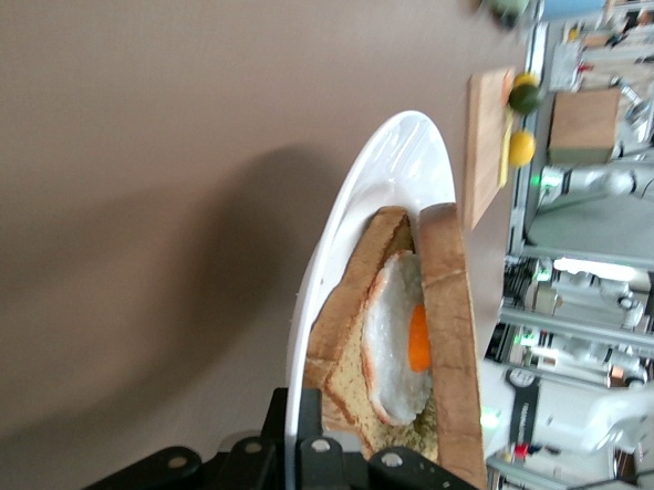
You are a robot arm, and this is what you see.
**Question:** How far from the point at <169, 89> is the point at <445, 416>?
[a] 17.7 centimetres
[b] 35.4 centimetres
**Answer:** [a] 17.7 centimetres

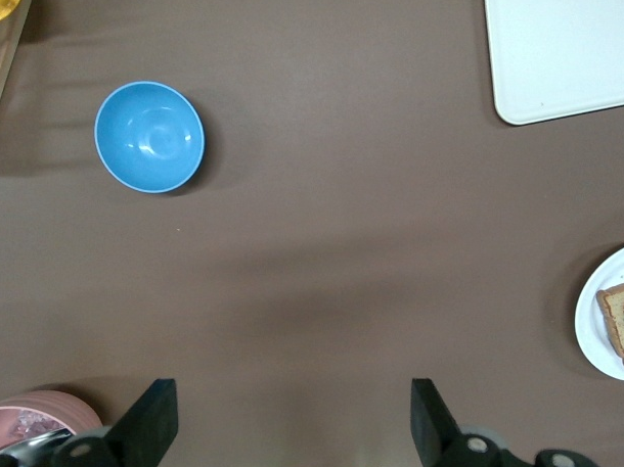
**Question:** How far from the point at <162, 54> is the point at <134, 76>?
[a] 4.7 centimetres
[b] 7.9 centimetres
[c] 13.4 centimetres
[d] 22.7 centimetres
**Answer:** [a] 4.7 centimetres

